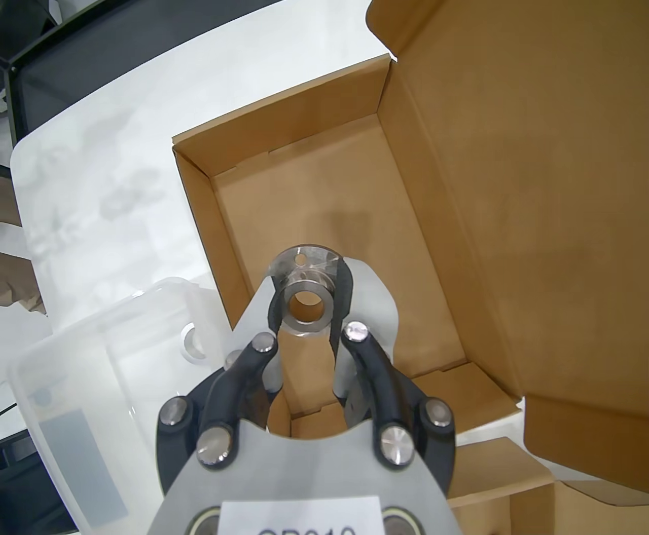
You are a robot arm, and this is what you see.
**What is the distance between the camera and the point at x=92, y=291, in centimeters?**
About 28.0 centimeters.

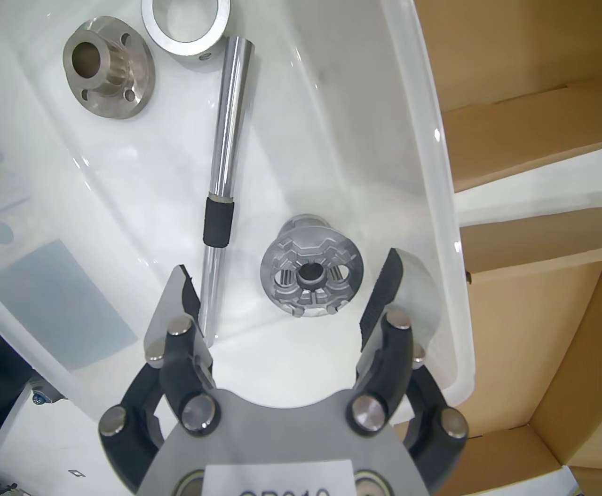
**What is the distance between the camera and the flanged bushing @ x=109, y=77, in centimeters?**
About 12.2 centimeters.

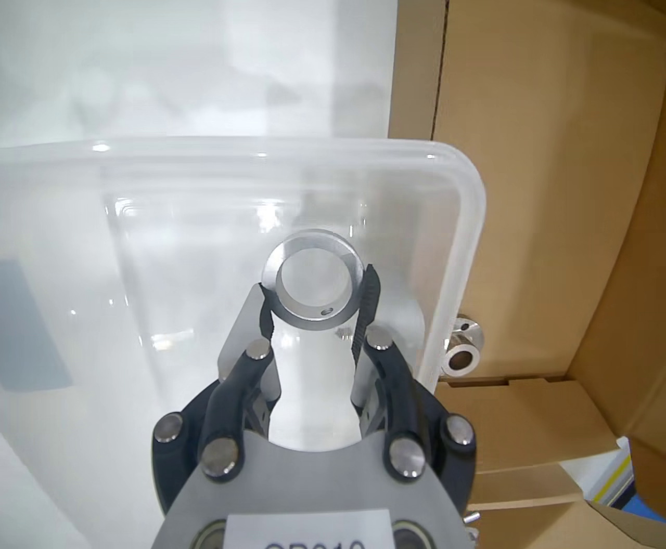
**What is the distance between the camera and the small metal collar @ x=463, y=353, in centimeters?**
About 20.1 centimeters.

